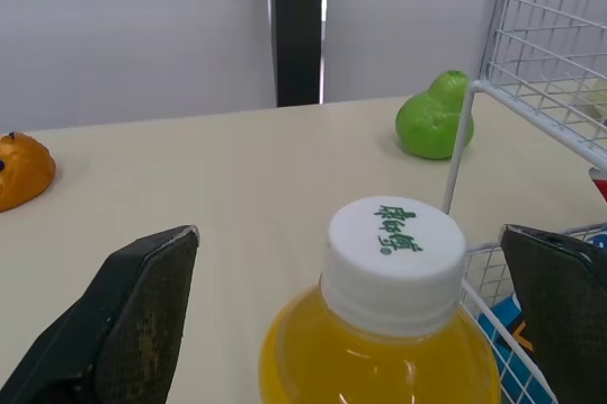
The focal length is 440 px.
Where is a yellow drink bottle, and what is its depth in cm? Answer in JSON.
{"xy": [381, 377], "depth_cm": 9.3}
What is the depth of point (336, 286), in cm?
8.9
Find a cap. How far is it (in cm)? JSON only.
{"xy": [395, 248], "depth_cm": 8.6}
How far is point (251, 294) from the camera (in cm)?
28.6
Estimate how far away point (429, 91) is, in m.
0.416
